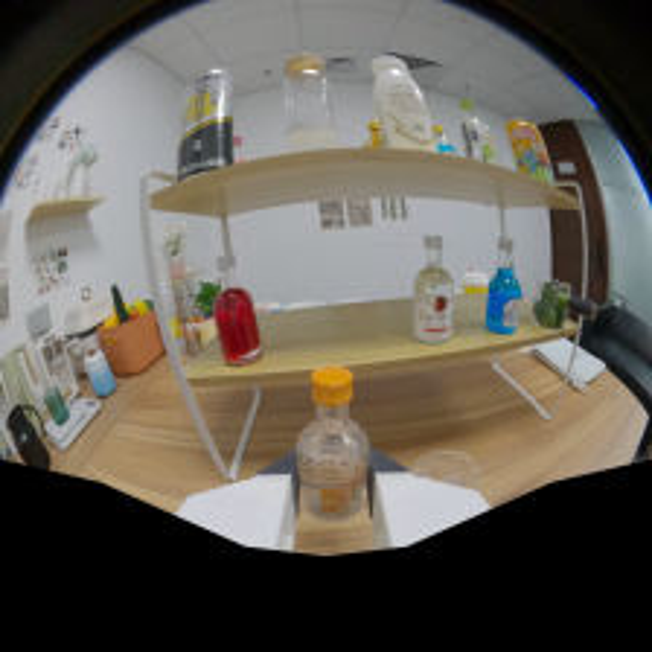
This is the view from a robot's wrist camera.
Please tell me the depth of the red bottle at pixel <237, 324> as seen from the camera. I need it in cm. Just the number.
21.1

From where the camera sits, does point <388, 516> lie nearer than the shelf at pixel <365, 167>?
Yes

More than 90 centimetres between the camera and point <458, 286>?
Yes

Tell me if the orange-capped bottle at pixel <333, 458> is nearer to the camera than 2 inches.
No

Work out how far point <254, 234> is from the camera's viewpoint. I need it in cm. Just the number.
188.5

